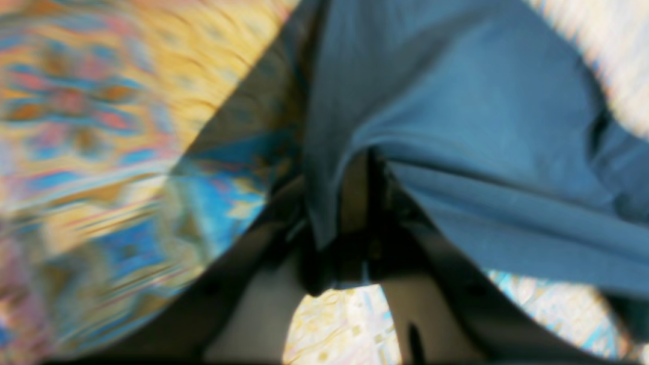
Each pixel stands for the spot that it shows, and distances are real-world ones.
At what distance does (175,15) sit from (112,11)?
0.034m

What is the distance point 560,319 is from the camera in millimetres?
367

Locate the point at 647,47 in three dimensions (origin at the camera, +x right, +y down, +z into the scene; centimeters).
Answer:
(55.2, -23.1, 50.9)

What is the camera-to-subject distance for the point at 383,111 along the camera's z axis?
252 millimetres

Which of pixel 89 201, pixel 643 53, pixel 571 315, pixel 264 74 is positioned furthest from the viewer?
pixel 643 53

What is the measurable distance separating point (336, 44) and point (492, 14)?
0.196 m

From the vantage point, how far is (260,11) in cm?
24.4

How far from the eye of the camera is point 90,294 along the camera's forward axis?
7.61 inches

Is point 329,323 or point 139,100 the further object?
point 329,323

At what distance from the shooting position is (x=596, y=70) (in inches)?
16.55

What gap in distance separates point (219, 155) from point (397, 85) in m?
0.147

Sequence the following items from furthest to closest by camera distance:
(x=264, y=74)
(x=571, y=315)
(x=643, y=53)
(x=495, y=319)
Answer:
(x=643, y=53), (x=571, y=315), (x=264, y=74), (x=495, y=319)

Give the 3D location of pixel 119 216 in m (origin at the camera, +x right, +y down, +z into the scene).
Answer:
(-0.120, 0.020, 0.202)

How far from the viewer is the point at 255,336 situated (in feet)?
0.225

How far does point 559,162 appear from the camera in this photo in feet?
1.185

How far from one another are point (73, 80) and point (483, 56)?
333 millimetres

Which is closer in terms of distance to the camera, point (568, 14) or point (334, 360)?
point (334, 360)

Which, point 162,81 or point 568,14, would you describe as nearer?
point 162,81

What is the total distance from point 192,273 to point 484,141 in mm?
274

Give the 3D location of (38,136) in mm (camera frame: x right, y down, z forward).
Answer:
(-155, -25, 190)

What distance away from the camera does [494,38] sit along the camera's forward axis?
1.075ft

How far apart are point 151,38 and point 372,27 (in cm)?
15.8

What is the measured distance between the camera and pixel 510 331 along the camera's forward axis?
5.2cm
